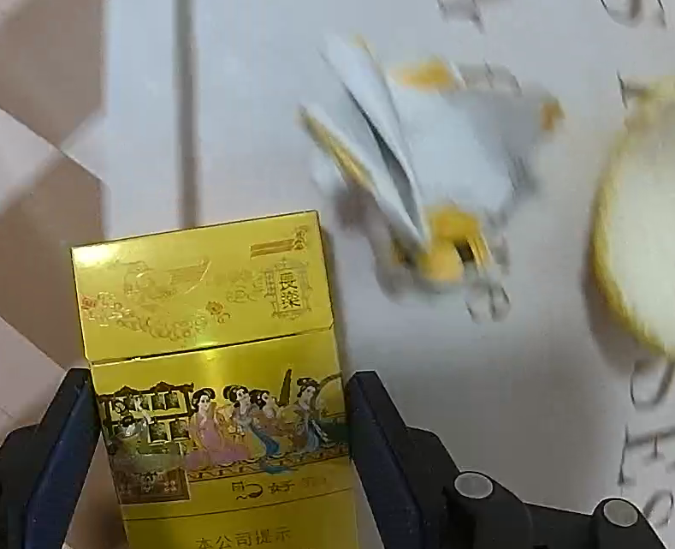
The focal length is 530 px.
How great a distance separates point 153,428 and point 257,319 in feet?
0.108

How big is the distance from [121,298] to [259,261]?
31 millimetres

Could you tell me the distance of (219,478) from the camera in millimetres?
109

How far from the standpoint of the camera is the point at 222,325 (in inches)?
4.32

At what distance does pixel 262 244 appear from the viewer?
0.371 ft

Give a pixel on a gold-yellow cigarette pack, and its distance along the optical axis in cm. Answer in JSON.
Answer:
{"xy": [216, 435], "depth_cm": 10.9}

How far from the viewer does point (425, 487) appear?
8.4 cm

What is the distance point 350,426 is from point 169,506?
44 millimetres

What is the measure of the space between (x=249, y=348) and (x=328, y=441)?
0.028 metres

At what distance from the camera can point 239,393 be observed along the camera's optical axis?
0.110 metres

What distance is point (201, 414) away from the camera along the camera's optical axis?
0.108 m

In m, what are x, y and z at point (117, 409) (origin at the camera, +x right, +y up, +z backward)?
(-0.046, -0.030, -0.104)

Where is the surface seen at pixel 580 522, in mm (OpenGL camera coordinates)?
(42, -40, -74)

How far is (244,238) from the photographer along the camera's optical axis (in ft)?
0.369

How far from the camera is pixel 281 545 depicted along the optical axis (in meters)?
0.110
